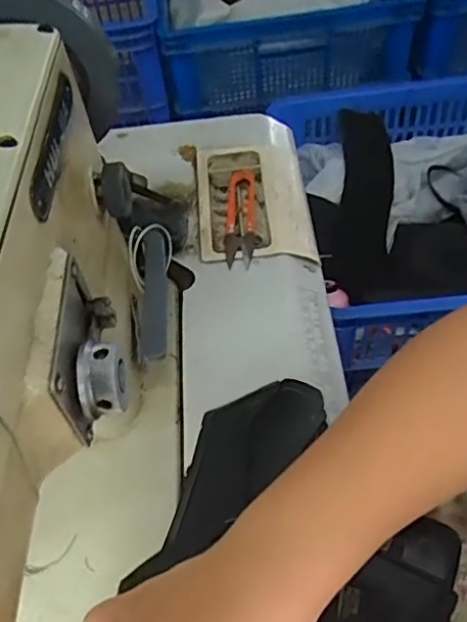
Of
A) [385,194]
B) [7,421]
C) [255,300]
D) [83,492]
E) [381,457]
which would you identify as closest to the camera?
[7,421]

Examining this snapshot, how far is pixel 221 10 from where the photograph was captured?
138.6 centimetres

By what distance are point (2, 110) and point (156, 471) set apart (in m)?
0.243

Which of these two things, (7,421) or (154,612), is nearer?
(7,421)

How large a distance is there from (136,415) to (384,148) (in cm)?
64.2

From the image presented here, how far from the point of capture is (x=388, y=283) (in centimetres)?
84.8

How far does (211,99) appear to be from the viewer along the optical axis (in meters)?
1.346

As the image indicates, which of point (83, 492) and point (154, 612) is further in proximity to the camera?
point (83, 492)

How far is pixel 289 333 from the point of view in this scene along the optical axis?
472 mm

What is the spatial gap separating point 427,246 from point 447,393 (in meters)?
0.572

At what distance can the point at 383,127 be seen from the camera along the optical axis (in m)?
0.917

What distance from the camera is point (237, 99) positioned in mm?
1339

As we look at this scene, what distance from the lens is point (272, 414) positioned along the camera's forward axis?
1.390ft

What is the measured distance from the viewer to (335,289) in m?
0.759

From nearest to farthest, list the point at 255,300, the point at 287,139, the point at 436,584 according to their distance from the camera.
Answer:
the point at 436,584 → the point at 255,300 → the point at 287,139

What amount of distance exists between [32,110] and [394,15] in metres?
1.262

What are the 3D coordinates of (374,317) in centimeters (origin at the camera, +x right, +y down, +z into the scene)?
(15.2, 0.7, 65.1)

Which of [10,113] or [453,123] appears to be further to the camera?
[453,123]

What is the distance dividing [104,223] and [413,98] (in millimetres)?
677

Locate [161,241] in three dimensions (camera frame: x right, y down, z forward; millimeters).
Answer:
(-56, -55, 473)

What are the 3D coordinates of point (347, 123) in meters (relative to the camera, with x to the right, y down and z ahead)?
(0.168, -0.276, 0.883)

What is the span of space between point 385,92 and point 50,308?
75.8 centimetres

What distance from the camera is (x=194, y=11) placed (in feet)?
4.623
